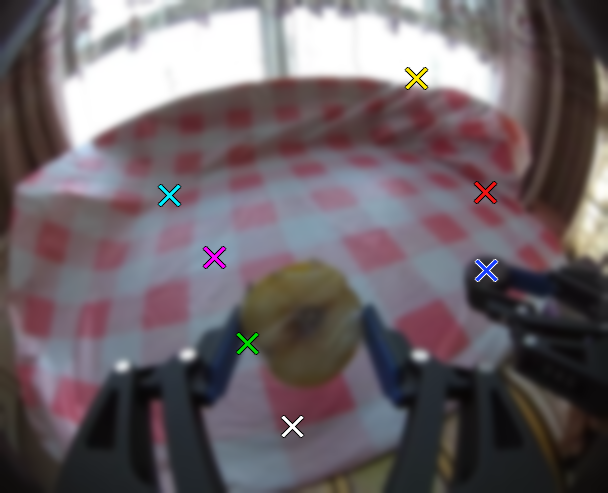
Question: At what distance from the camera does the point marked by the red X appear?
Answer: 33.6 cm.

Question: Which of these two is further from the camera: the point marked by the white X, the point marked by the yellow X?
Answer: The point marked by the yellow X.

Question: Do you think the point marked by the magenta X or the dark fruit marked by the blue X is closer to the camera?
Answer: The dark fruit marked by the blue X.

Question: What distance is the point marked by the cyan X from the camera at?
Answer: 36.7 cm.

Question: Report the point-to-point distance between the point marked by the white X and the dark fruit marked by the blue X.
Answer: 17.2 cm.

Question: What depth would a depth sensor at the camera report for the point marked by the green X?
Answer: 17.2 cm.

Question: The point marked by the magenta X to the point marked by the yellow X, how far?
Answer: 83.5 cm.

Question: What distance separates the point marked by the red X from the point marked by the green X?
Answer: 45.8 cm.

